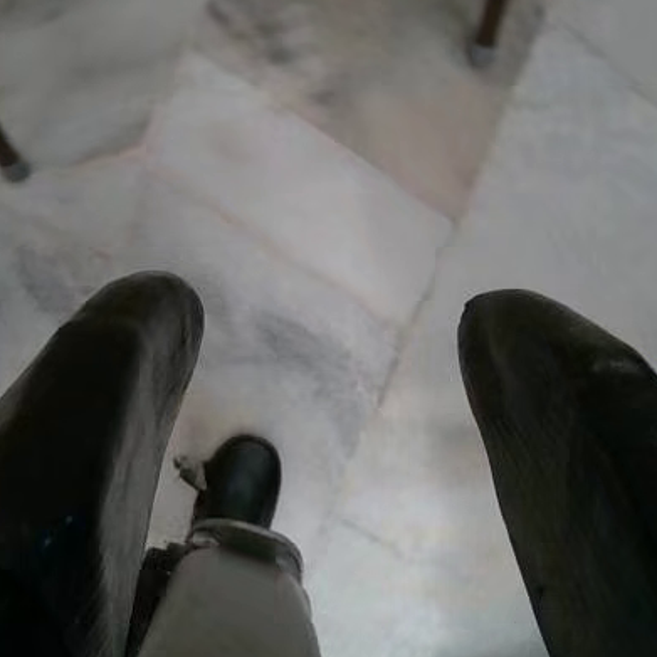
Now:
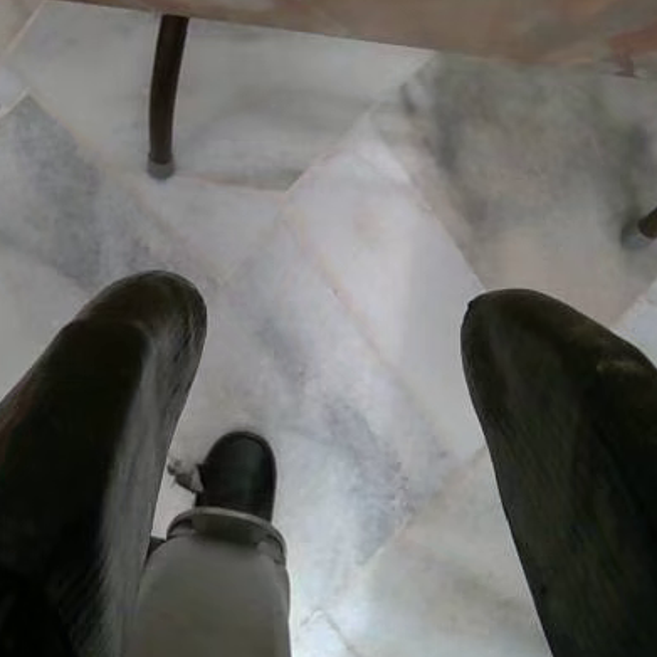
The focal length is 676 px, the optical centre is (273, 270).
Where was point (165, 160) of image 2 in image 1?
[11, 161]
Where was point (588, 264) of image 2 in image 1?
[448, 96]
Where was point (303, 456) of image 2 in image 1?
[256, 381]
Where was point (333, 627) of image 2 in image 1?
[350, 525]
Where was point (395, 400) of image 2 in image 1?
[321, 294]
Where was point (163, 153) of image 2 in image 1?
[6, 154]
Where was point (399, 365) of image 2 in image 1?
[311, 261]
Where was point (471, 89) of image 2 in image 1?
out of view
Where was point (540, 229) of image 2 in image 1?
[390, 83]
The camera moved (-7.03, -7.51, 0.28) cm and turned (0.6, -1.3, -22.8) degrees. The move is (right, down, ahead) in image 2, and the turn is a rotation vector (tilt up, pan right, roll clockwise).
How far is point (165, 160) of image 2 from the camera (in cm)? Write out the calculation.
Match in image 1: (11, 161)
Lens distortion: small
Without the rotation = (11, 161) rotated by (-0.6, 1.3, 22.8) degrees = (89, 80)
Shift in y = 80 − 160 = -80 px
Pixels from centre = 80 − 270 = -190 px
Depth = (focal length × move down − pixels from centre × move ahead) ÷ shift = (676 × (-7.51) − (-190) × 0.28) ÷ (-80) = (-5076.76 − (-53.2)) ÷ (-80) = -5023.56 ÷ (-80) = 62.8 cm
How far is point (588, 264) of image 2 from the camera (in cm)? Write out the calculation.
Match in image 1: (448, 96)
Lens distortion: small
Without the rotation = (448, 96) rotated by (-0.6, 1.3, 22.8) degrees = (517, 187)
Shift in y = 187 − 264 = -77 px
Pixels from centre = 187 − 270 = -83 px
Depth = (focal length × move down − pixels from centre × move ahead) ÷ shift = (676 × (-7.51) − (-83) × 0.28) ÷ (-77) = (-5076.76 − (-23.24)) ÷ (-77) = -5053.52 ÷ (-77) = 65.6 cm
